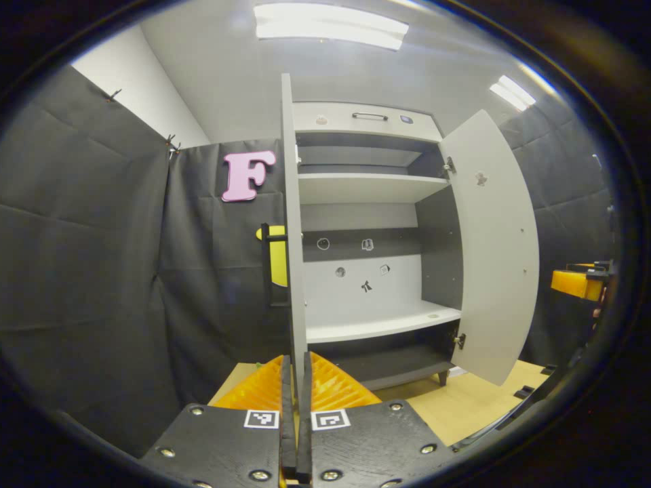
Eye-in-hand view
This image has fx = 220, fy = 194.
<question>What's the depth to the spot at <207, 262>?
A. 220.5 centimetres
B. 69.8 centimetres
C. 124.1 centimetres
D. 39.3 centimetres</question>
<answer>B</answer>
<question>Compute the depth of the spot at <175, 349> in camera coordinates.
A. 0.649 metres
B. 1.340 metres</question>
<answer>A</answer>
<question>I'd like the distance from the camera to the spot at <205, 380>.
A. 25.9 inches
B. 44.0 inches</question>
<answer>A</answer>
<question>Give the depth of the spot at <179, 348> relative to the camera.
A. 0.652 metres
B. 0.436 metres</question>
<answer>A</answer>
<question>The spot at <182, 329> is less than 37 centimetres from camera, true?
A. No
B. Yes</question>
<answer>A</answer>
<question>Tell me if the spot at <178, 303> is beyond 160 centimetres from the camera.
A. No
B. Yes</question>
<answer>A</answer>
